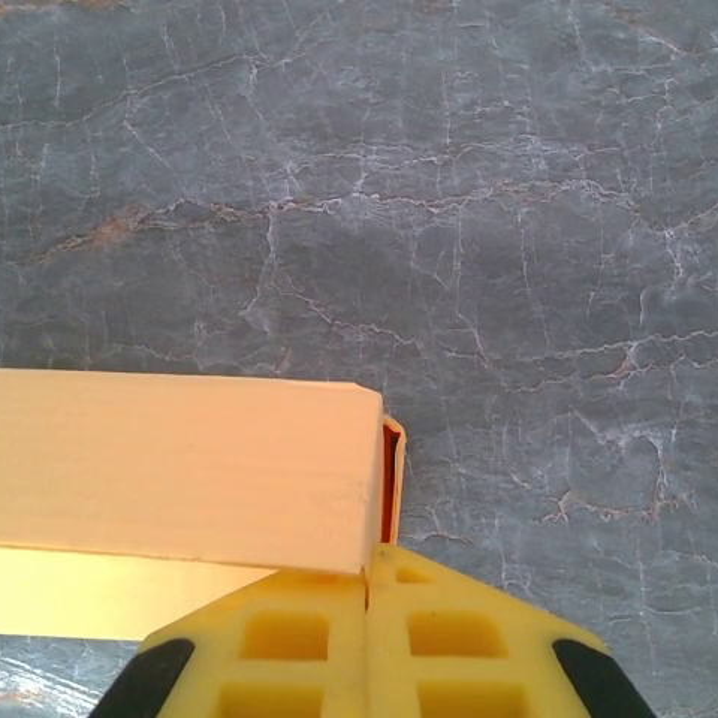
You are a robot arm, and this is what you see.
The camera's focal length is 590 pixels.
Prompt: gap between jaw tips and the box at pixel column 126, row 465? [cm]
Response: 4.3 centimeters

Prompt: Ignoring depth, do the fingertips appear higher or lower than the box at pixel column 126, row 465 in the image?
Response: lower

